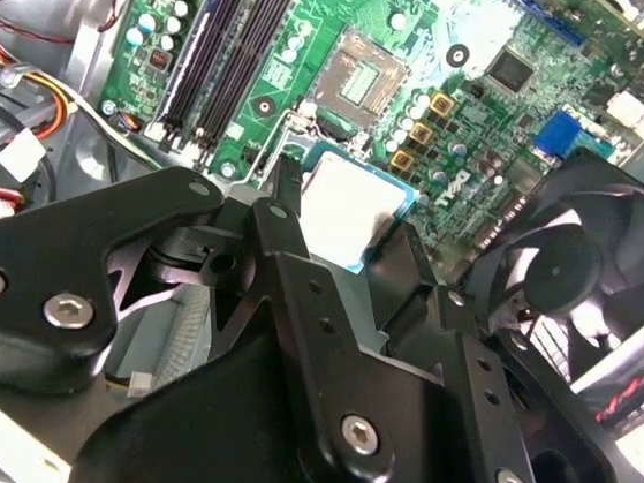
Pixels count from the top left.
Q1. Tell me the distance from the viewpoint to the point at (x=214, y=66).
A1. Close to 9.2 inches.

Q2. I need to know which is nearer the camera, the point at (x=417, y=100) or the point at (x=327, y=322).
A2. The point at (x=327, y=322), I think.

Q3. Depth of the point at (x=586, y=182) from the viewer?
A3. I'd say 8.1 inches.

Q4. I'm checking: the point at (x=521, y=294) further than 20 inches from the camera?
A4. no

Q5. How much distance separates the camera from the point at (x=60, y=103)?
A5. It's roughly 8.8 inches from the lens.

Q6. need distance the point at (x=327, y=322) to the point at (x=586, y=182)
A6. About 6.9 inches.

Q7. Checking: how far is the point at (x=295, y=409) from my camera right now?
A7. 2.7 inches.

